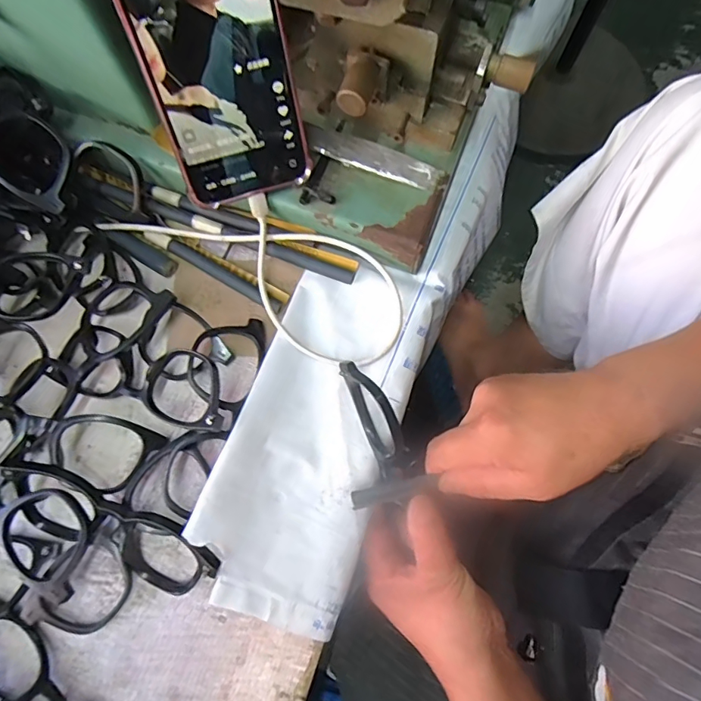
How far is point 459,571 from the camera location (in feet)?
0.909

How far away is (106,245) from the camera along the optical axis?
0.343 meters

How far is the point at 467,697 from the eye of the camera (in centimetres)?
26.6

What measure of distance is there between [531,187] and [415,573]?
116.5cm

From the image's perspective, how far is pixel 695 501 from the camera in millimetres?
225

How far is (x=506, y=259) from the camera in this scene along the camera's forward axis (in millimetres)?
1149

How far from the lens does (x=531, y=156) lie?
1.232 metres

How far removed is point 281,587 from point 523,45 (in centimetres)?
47.5

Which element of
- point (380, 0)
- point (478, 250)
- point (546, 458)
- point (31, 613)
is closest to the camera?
point (380, 0)

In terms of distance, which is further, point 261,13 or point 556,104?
point 556,104

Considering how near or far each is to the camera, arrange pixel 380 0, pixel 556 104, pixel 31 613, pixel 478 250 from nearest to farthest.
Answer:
pixel 380 0 < pixel 31 613 < pixel 478 250 < pixel 556 104

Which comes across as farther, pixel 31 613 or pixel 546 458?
pixel 31 613

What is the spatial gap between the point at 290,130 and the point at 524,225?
40.47 inches

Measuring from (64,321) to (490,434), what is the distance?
0.292 meters

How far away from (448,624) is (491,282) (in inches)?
37.82

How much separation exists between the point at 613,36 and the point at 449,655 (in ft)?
5.228

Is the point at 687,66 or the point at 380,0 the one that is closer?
the point at 380,0

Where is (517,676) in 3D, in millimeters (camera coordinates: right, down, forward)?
(97, 189, 278)

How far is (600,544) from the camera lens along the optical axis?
1.004 ft

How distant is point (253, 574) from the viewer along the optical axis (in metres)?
0.279

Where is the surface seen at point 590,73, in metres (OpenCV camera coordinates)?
(0.615, -0.712, 1.234)

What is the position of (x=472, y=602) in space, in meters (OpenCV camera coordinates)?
(0.070, 0.144, 0.275)

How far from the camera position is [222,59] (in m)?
0.254
